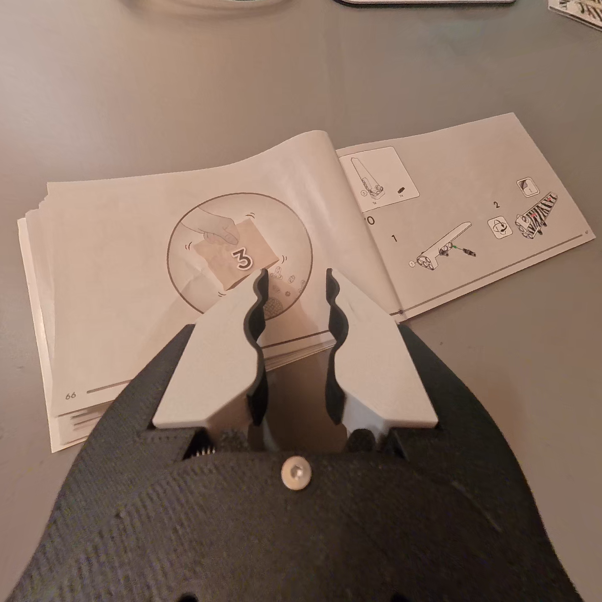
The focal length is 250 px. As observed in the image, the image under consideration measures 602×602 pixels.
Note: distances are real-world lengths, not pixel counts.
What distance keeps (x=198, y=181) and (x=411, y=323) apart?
16.5 centimetres

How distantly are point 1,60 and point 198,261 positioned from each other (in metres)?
0.189

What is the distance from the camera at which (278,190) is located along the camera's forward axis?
0.552 ft

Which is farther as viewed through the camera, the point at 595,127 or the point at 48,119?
the point at 595,127

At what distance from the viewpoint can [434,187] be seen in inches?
7.42

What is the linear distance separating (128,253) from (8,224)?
2.60 inches

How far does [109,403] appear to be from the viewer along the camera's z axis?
129 millimetres

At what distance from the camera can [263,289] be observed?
124 mm

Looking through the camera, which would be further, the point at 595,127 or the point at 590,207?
the point at 595,127

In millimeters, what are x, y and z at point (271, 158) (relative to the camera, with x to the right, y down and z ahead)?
(-21, -98, 174)

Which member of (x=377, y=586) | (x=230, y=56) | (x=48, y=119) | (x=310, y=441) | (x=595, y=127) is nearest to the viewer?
(x=377, y=586)

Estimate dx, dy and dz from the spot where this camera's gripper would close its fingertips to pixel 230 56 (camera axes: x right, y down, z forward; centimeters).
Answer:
(-5.3, -17.2, 4.0)

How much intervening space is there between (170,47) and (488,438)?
0.951ft

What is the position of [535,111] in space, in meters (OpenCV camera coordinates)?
(0.211, -0.171, 0.228)

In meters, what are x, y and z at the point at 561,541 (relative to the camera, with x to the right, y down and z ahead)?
(0.147, 0.136, 0.142)

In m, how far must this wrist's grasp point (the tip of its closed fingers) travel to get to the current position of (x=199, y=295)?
0.059

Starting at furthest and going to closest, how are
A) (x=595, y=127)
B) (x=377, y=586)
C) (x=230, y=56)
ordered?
(x=595, y=127), (x=230, y=56), (x=377, y=586)

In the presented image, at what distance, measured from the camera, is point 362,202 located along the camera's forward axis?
0.574 feet

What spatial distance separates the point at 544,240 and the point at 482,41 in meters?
0.209

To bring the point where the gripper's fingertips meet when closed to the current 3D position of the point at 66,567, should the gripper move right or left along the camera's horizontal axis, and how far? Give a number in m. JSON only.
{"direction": "left", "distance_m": 0.037}

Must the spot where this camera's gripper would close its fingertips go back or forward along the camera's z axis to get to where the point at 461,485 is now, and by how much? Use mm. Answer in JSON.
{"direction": "back", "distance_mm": 101}

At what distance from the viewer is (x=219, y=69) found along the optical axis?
188mm

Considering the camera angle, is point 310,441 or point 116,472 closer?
point 116,472

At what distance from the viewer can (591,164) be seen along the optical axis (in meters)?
0.222

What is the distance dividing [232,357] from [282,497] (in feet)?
0.142

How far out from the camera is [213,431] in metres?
0.063

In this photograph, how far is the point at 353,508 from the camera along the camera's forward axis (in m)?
0.045
